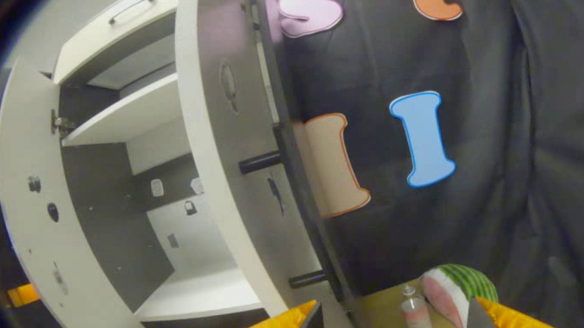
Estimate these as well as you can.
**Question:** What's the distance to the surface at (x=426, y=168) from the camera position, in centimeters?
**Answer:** Around 70.8 cm

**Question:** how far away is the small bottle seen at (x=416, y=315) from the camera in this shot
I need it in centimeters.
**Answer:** Around 49.3 cm

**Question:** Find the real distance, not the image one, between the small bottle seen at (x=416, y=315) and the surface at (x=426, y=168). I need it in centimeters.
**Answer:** Around 45.8 cm

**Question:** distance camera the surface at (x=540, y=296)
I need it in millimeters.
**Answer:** Around 655 mm

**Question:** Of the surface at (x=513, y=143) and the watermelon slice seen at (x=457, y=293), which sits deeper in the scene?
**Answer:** The surface at (x=513, y=143)

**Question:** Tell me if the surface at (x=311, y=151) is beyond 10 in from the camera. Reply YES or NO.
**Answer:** YES

